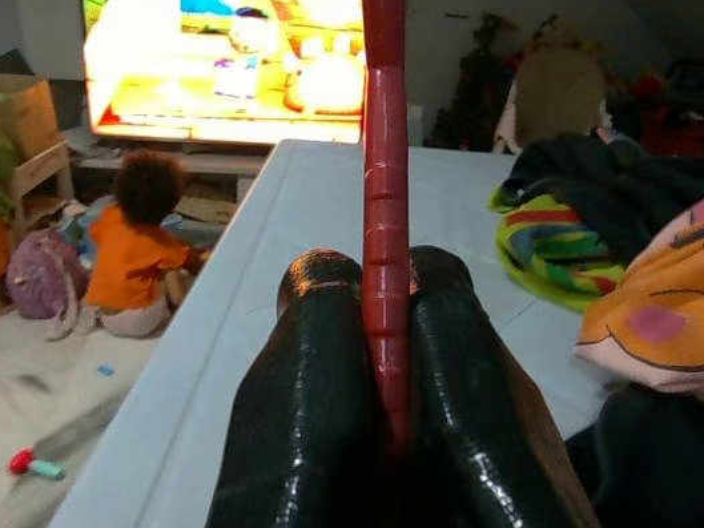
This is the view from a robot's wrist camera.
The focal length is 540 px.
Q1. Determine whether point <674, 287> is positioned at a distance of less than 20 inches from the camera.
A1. Yes

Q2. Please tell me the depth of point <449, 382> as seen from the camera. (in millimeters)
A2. I'd say 62 millimeters.

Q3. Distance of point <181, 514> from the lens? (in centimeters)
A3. Point <181, 514> sits about 18.7 centimeters away.

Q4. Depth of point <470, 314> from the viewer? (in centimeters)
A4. About 7.2 centimeters.

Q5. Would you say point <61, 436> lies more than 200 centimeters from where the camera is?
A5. No

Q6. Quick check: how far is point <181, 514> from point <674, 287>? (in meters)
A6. Around 0.231 meters, point to point.

